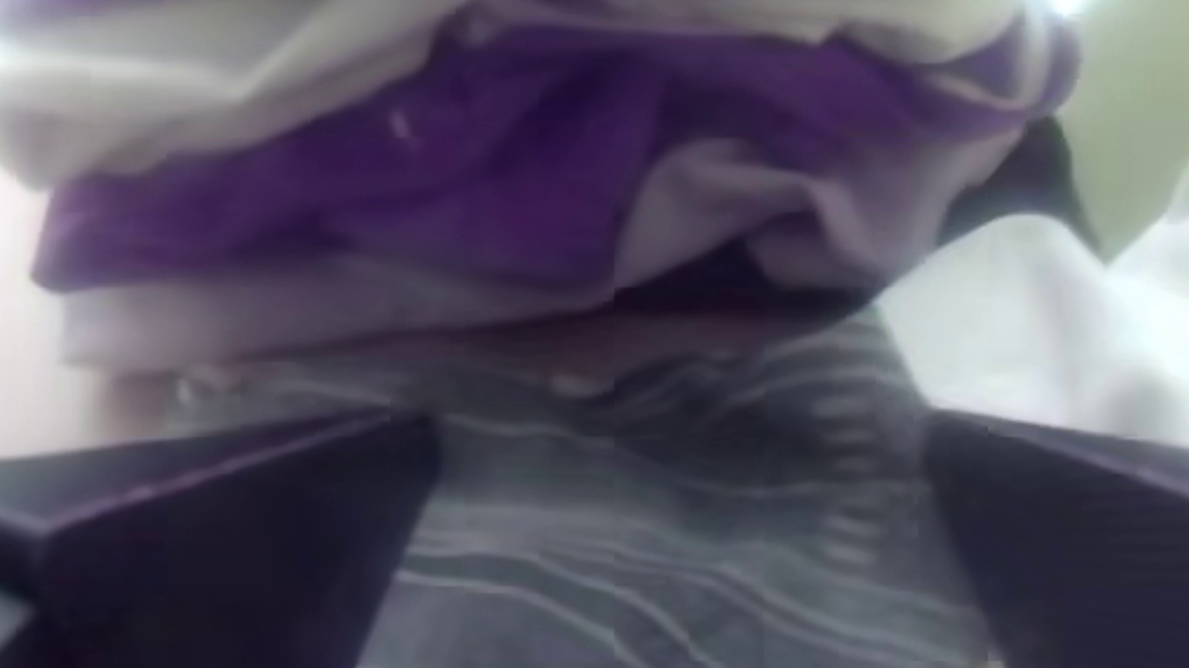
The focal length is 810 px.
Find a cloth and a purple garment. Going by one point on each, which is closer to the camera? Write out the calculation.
Cloth: at (195, 73), depth ≈ 13.7 cm
Purple garment: at (475, 174), depth ≈ 17.8 cm
Compare the depths: 13.7 < 17.8
Answer: cloth
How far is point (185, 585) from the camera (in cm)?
5.1
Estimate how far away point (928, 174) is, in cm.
19.4
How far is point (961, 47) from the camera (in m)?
0.189
